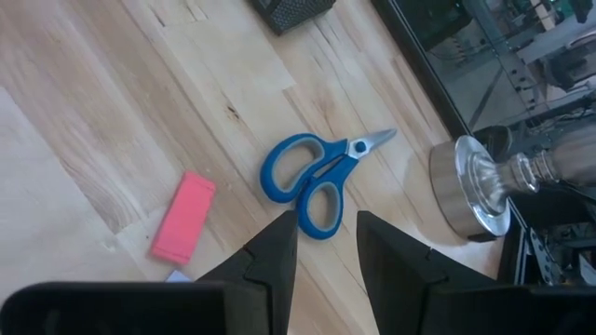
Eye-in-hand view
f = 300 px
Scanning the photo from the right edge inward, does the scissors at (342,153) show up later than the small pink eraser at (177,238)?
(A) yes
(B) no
(B)
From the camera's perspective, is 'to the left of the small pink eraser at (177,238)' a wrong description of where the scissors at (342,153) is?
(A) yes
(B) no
(A)
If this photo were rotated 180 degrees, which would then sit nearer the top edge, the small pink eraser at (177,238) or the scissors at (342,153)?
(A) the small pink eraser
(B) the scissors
(A)
